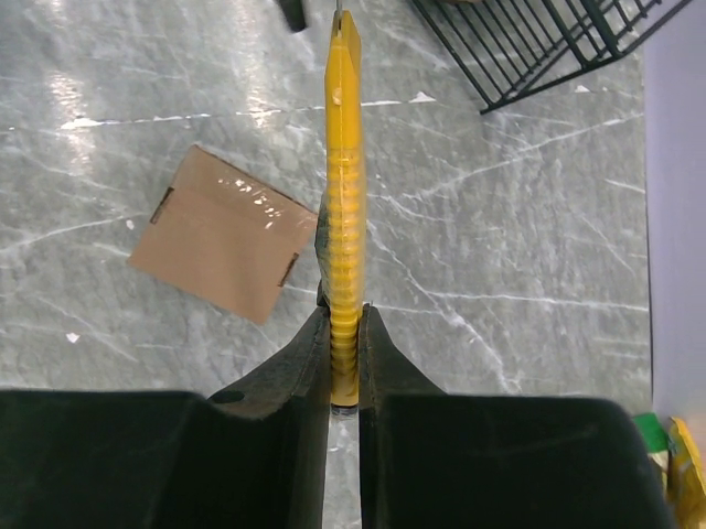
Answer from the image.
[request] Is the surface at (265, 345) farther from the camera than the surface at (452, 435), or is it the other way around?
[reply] The surface at (265, 345)
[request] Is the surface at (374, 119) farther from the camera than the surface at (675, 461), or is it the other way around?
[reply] The surface at (675, 461)
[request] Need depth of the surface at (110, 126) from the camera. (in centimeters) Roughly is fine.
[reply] Around 35 cm
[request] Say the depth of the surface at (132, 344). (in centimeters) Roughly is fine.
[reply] Around 38 cm
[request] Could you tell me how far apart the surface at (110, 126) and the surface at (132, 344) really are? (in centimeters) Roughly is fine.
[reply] Around 19 cm
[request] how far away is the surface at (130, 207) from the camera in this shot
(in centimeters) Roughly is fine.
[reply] Around 37 cm
